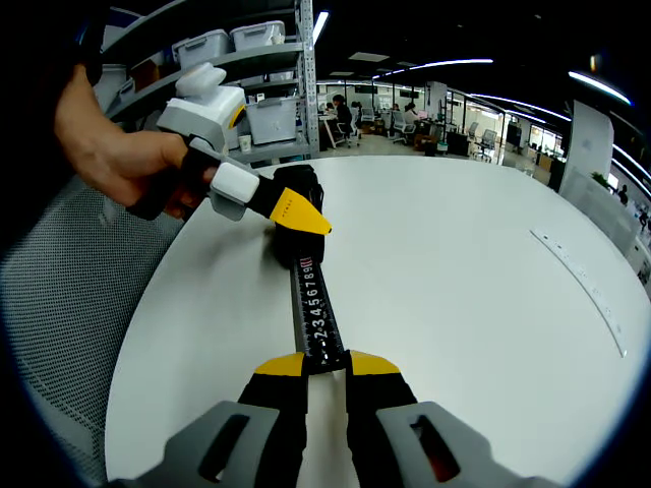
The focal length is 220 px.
how far away is the surface at (415, 343) from the surface at (174, 154)
(in m) A rough figure will do. about 0.23 metres
Between the surface at (410, 117) and the surface at (432, 366), which is further from where the shot was taken? the surface at (410, 117)
checking depth order, the surface at (253, 326) or the surface at (469, 402) nearer the camera? the surface at (469, 402)
distance camera the surface at (415, 343)
(in m) A rough figure will do. about 0.14 metres
Need depth of the surface at (467, 390) from the camera. (in m) A rough figure will do. about 0.10 metres
In this picture, how far from the camera is the surface at (174, 154) (m)? A rough figure will do. about 0.12 metres
Please estimate how far the surface at (253, 326) lies from the surface at (469, 402). (in m) A rough figure will do. about 0.17 metres
